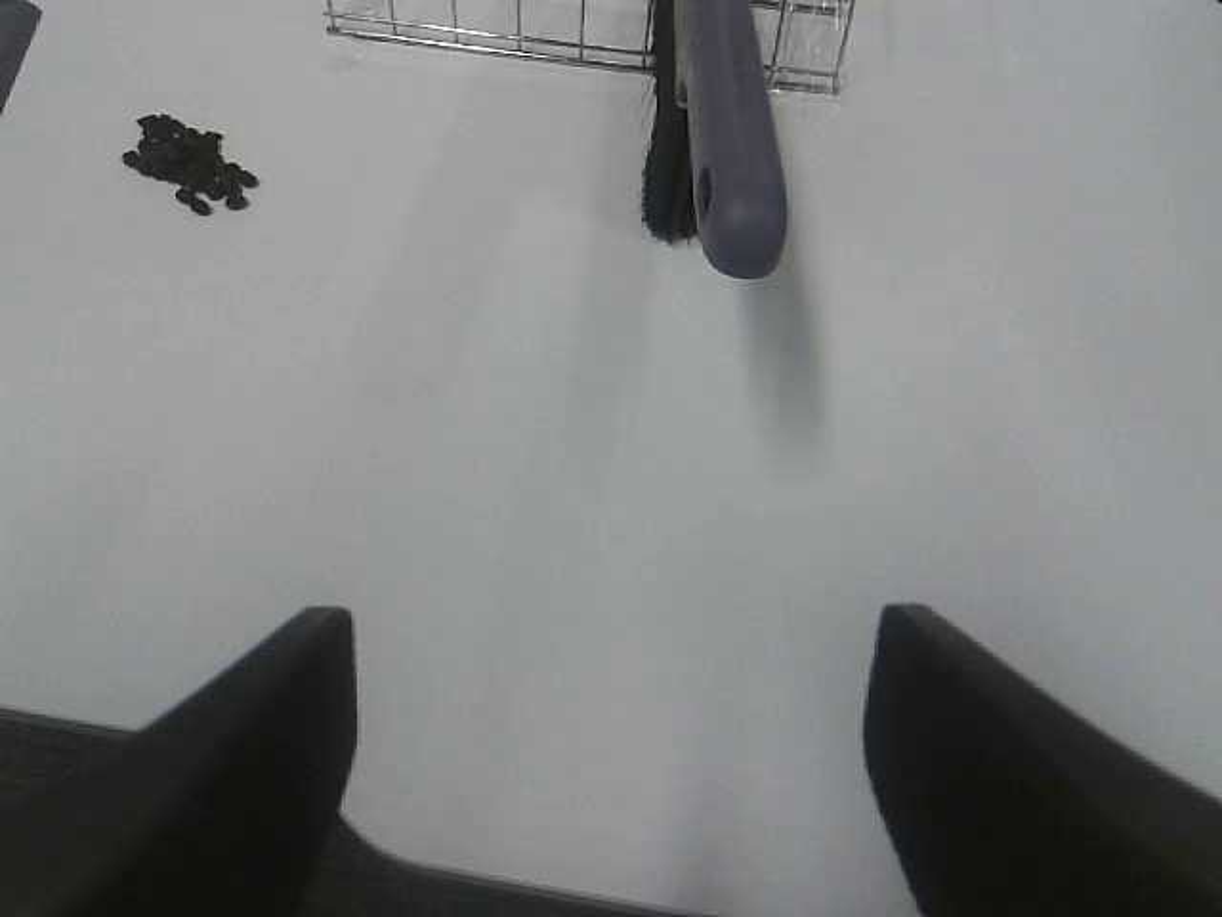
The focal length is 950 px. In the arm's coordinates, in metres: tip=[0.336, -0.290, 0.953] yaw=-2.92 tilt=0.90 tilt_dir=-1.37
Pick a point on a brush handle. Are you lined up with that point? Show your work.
Brush handle: pixel (737, 132)
Going straight down, the gripper lands at: (577, 873)
Offset right in the image: about 0.047 m
Offset up in the image: about 0.205 m
Image right, in the arm's axes = (cos(yaw), sin(yaw)) = (cos(-2.92), sin(-2.92)) = (-0.976, -0.220)
Image up, in the arm's axes = (-sin(yaw), cos(yaw)) = (0.220, -0.976)
Move = offset right * image right + offset up * image up = 0.047 * (-0.976, -0.220) + 0.205 * (0.220, -0.976) = (-0.001, -0.210) m
New position = tip + move = (0.336, -0.290) + (-0.001, -0.210) = (0.335, -0.500) m
Length of the move = sqrt((-0.001)^2 + (-0.210)^2) = 0.210 m
Lined up (within 0.02 m)? 0.210 >= 0.02, so no
